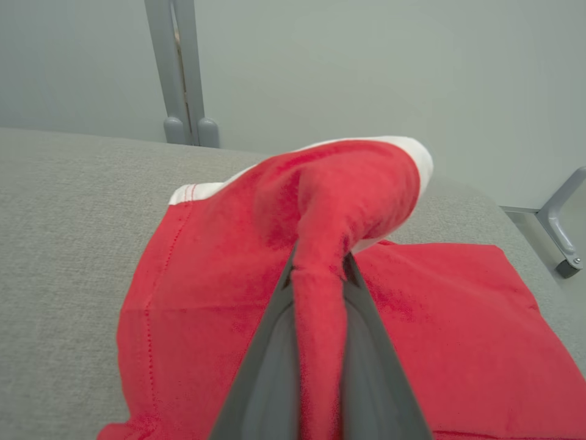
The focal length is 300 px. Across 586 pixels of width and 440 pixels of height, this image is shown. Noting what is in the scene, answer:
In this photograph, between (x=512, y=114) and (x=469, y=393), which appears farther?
(x=512, y=114)

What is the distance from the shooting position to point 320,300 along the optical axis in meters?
0.071

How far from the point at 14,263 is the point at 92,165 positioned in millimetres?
126

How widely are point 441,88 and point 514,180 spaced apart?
37.9 centimetres

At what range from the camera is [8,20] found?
49.7 centimetres

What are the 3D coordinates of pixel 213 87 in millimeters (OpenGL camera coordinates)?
(-154, 259, -594)

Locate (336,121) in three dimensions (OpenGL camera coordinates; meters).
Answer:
(0.095, 0.212, -0.645)

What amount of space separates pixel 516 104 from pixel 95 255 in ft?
2.608

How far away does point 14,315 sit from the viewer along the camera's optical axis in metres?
0.188

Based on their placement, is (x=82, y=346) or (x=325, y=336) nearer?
(x=325, y=336)

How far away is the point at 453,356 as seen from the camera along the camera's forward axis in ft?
0.601

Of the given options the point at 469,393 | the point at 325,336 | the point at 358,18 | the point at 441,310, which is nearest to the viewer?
the point at 325,336

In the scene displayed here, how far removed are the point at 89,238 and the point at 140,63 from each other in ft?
1.493

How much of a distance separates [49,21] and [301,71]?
17.06 inches

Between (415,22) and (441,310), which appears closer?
(441,310)

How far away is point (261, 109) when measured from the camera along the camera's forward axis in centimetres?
62.7

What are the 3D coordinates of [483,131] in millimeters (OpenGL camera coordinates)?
(438, 203, -665)

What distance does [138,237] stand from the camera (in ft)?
0.791

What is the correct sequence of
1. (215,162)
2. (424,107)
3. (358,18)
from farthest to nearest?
(424,107) > (358,18) > (215,162)

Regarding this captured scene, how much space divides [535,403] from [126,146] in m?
0.430

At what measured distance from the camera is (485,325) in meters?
0.201

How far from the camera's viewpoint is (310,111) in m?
0.629

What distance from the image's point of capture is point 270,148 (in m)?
0.690
